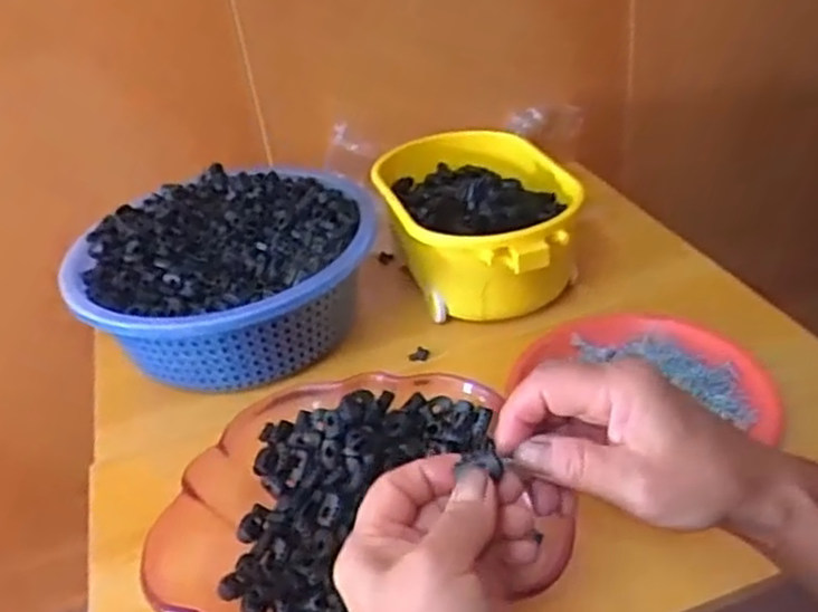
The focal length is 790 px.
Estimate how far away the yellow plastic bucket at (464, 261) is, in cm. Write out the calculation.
Endpoints: (374, 190), (584, 190)
True size ≈ 20.4 cm
Apparent size = 584 - 374 = 210 px
Depth = focal length * true size / apparent size = 790 * 20.4 / 210 = 76.7 cm
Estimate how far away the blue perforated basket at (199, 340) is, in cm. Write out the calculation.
Endpoints: (76, 318), (377, 209)
True size ≈ 29.8 cm
Apparent size = sqrt((377 - 76)^2 + (318 - 209)^2) = 320 px
Depth = focal length * true size / apparent size = 790 * 29.8 / 320 = 73.6 cm
